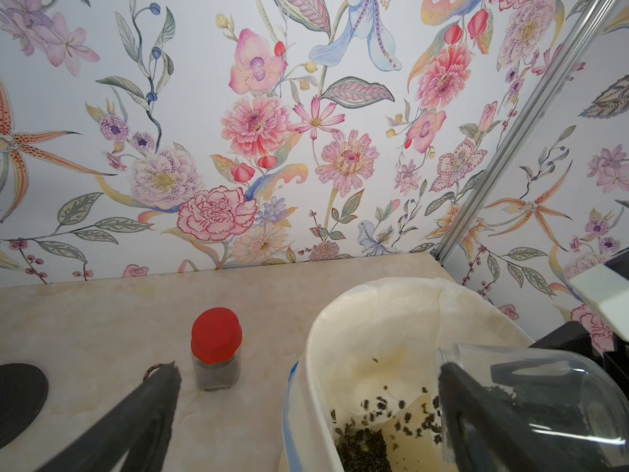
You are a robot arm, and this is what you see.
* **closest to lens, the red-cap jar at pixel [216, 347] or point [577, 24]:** The red-cap jar at pixel [216, 347].
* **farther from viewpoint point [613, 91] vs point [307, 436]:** Point [613, 91].
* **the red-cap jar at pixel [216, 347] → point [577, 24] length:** 95.9 cm.
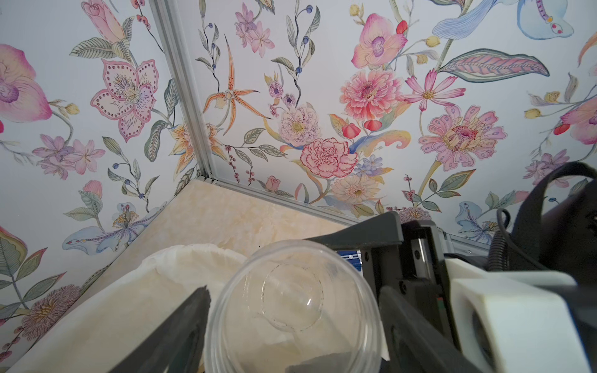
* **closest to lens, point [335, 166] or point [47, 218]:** Point [47, 218].
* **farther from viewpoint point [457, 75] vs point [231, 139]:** Point [231, 139].
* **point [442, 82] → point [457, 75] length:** 2.4 cm.
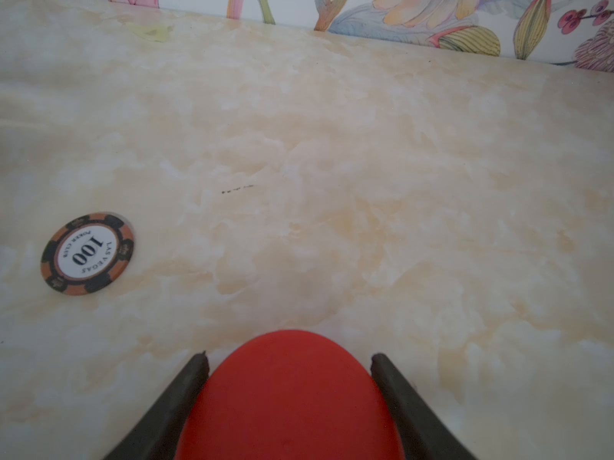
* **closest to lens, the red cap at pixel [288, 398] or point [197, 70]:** The red cap at pixel [288, 398].
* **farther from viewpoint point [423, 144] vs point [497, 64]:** Point [497, 64].
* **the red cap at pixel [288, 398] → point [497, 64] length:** 31.0 cm.
